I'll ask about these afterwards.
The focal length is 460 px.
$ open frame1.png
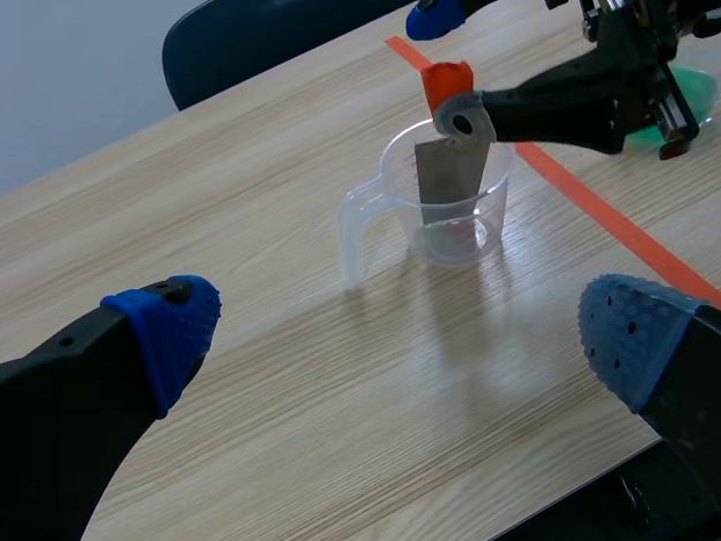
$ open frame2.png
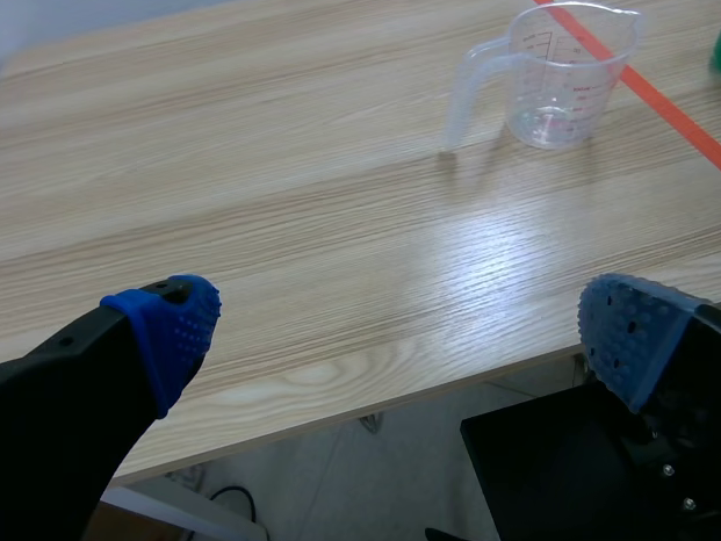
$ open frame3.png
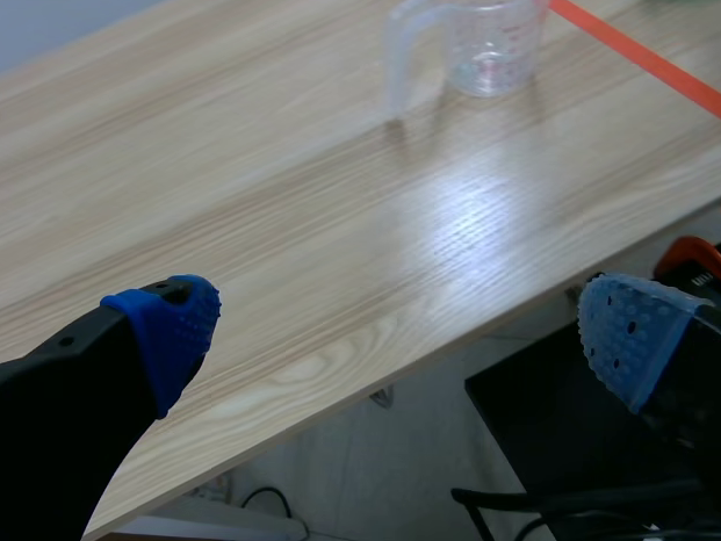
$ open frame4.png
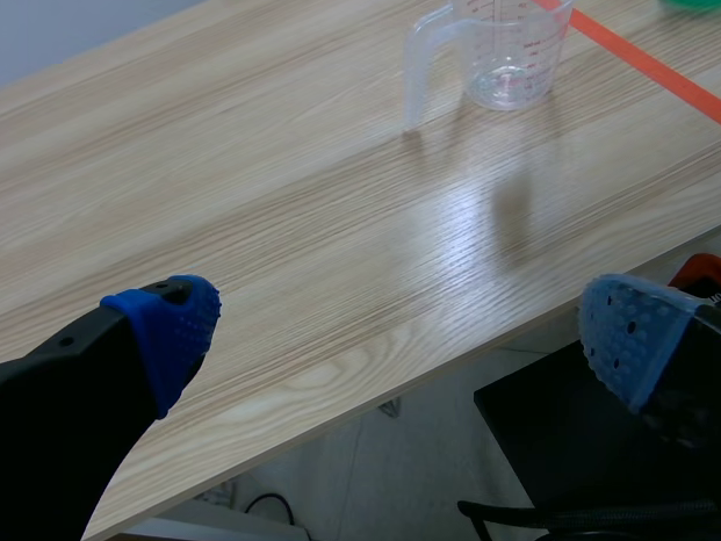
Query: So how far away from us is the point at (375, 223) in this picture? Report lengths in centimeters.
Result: 34.6
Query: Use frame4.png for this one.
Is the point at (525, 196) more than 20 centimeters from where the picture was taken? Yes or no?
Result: Yes.
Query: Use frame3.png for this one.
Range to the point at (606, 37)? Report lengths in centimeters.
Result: 39.1
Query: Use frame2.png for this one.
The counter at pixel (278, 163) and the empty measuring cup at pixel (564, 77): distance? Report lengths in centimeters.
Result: 24.0
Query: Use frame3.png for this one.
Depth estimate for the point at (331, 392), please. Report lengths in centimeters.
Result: 27.4
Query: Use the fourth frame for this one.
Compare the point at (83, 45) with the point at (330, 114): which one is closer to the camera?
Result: point at (330, 114)
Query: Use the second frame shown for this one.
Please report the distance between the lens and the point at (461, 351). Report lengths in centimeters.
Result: 28.6
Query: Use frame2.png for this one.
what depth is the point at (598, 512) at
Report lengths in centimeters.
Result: 42.1
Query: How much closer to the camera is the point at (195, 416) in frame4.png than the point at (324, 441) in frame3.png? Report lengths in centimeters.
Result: 70.3
